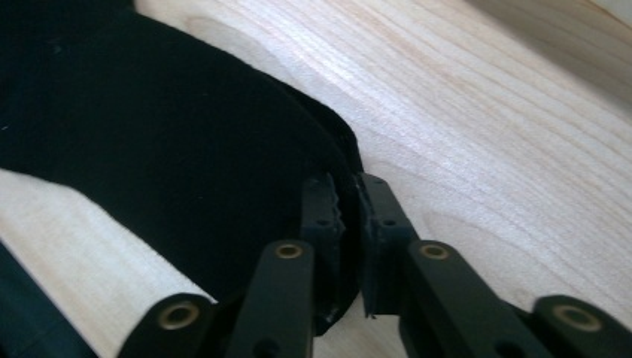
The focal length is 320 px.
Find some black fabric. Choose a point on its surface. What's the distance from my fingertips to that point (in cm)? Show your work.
Where the fingertips would meet: at (340, 203), depth ≈ 11.2 cm
Black fabric: at (143, 121), depth ≈ 12.9 cm
Forward = object depth − fingertip depth = 12.9 − 11.2 = 1.7 cm
Right of the fingertips ≈ -7.7 cm
Down from the fingertips ≈ -3.2 cm
Distance = √(forward² + right² + down²) = √(1.7² + (-7.7)² + (-3.2)²) = 8.5 cm
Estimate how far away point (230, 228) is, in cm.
11.7
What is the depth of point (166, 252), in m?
0.124
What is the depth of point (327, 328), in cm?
11.4
